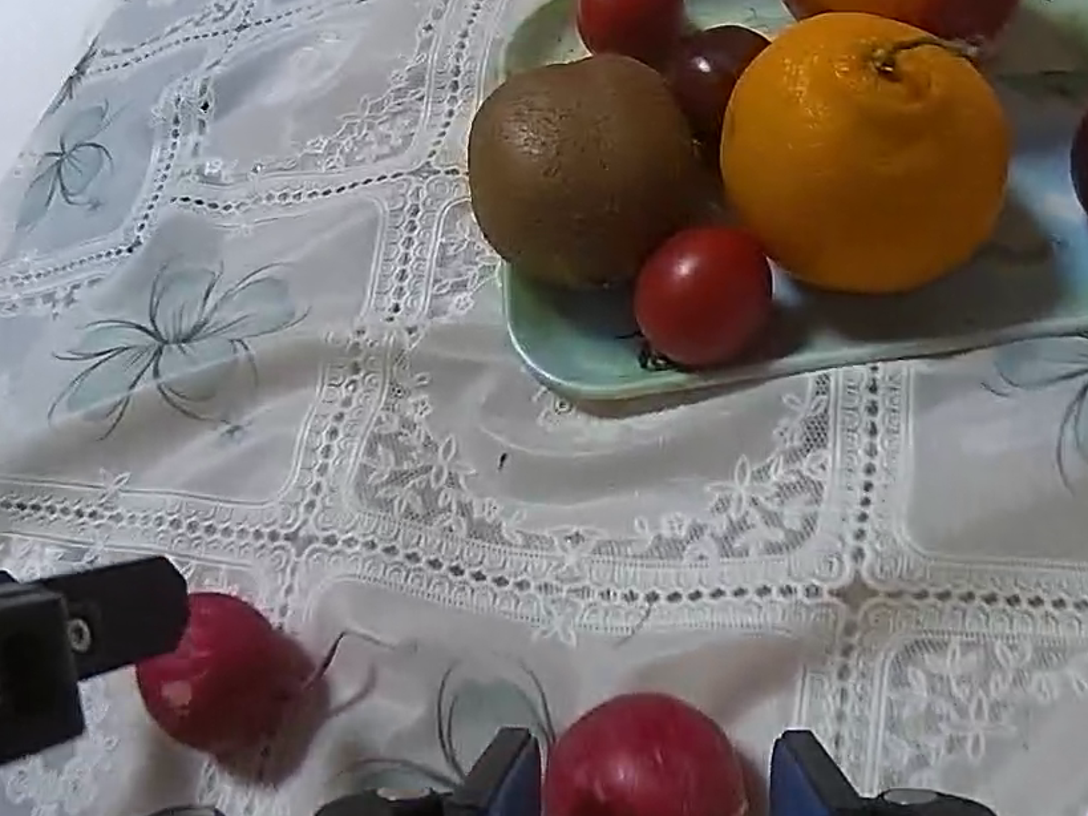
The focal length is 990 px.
Compared with the radish located at (223, 670), which side is the red plum located at (644, 792) on in the image, left or right?
right
I need the kiwi located at (582, 172) at the radish located at (223, 670). Do I move it left or right in the picture?
left
In the wrist camera image, does the radish located at (223, 670) need to be moved right or left to be at the pale green plate located at (582, 371)?
right
In terms of width, is the kiwi located at (582, 172) smaller than 26 millimetres? Reply YES or NO.
NO
Starting from the kiwi located at (582, 172), which way in the image do you go to reach the radish located at (223, 670): up or down?
down
